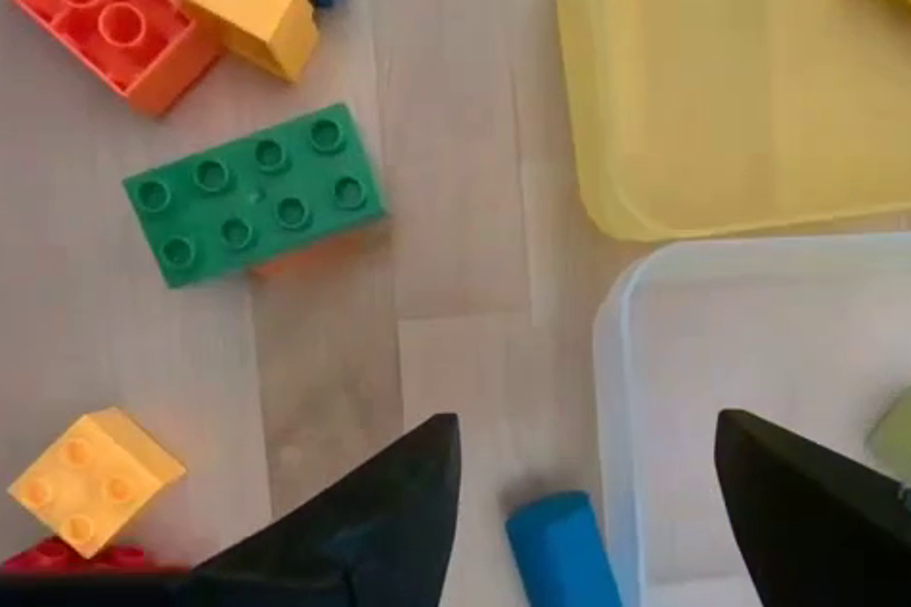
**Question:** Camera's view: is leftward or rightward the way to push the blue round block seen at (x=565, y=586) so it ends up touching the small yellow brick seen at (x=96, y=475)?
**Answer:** Leftward.

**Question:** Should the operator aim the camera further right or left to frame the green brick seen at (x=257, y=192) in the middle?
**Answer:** Left.

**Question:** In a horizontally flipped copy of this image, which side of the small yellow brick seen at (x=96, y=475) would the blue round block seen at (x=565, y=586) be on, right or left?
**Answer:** Left.

